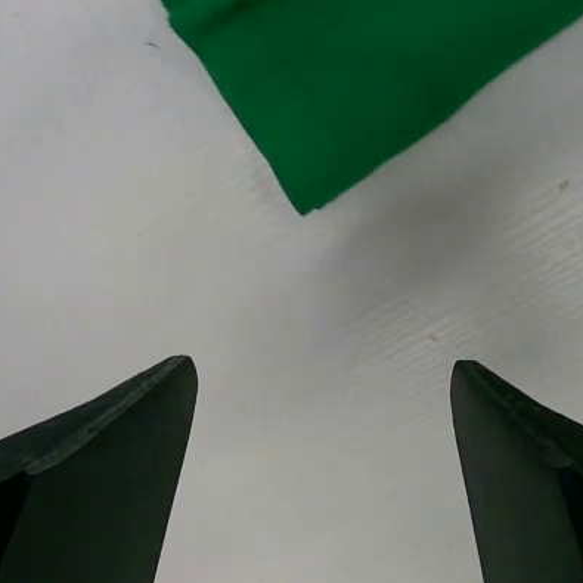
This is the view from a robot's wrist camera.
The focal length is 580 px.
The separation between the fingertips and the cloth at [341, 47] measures 5in.
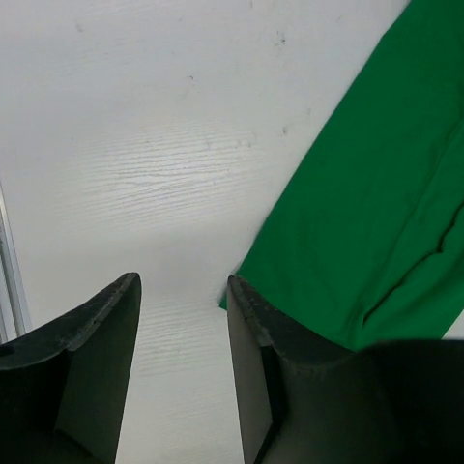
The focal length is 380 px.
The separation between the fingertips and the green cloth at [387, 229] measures 12in.
